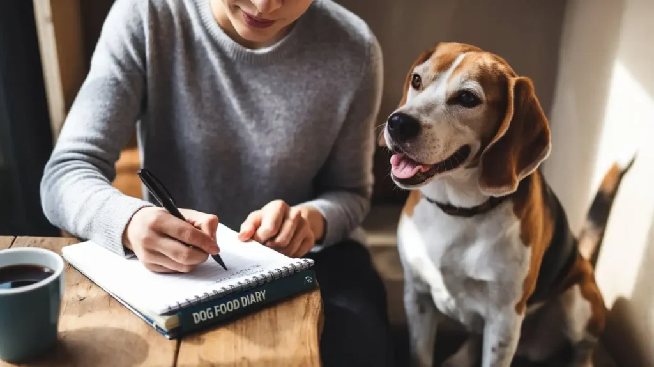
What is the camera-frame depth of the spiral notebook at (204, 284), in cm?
74.1
